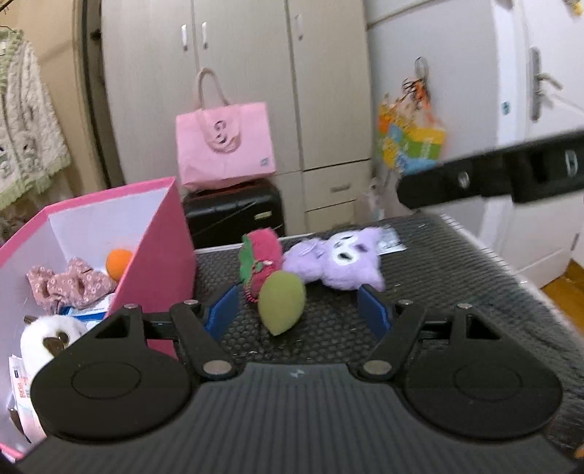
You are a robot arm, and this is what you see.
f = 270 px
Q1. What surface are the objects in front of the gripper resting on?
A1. A dark wood-grain tabletop

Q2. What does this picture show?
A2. A black gripper reaches over a dark table holding a few small colorful objects, with a pink-sided bin of items on the left and pale cabinets behind.

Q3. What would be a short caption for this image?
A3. Gripper above colorful objects

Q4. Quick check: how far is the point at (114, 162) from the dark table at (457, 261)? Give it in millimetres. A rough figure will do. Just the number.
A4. 1305

